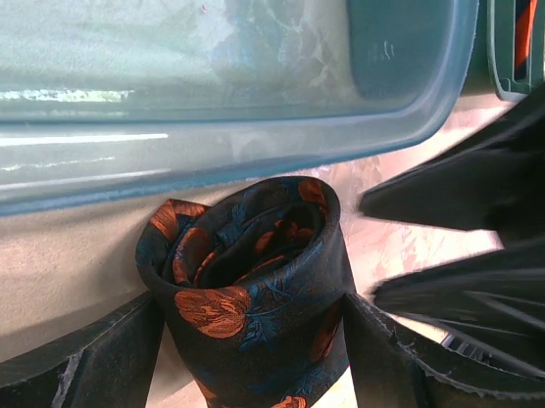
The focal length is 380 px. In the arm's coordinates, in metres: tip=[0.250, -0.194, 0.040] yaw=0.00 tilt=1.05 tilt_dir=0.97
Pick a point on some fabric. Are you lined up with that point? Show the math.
Fabric: at (201, 253)
Spot straight below the gripper: (252, 300)
Offset right in the picture ≈ -0.012 m
Offset up in the picture ≈ 0.018 m
Picture right, in the arm's axes = (cos(yaw), sin(yaw)) = (cos(0.00), sin(0.00)) = (1.000, 0.000)
Picture up, in the arm's axes = (-sin(yaw), cos(yaw)) = (0.000, 1.000)
Move = offset right × picture right + offset up × picture up = -0.012 × (1.000, 0.000) + 0.018 × (0.000, 1.000) = (-0.012, 0.018) m
Target = tip + move = (0.250, -0.194) + (-0.012, 0.018) = (0.238, -0.176) m
Distance to move = √((-0.012)² + 0.018²) = 0.022 m
Lined up (within 0.02 m)? 0.022 ≥ 0.02, so no
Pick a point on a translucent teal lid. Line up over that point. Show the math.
Translucent teal lid: at (94, 100)
Spot straight below the gripper: (252, 300)
Offset right in the picture ≈ -0.047 m
Offset up in the picture ≈ 0.073 m
Picture right, in the arm's axes = (cos(yaw), sin(yaw)) = (cos(0.00), sin(0.00)) = (1.000, 0.000)
Picture up, in the arm's axes = (-sin(yaw), cos(yaw)) = (0.000, 1.000)
Move = offset right × picture right + offset up × picture up = -0.047 × (1.000, 0.000) + 0.073 × (0.000, 1.000) = (-0.047, 0.073) m
Target = tip + move = (0.250, -0.194) + (-0.047, 0.073) = (0.203, -0.121) m
Distance to move = √((-0.047)² + 0.073²) = 0.087 m
Lined up to begin with (within 0.02 m)? 0.087 ≥ 0.02, so no
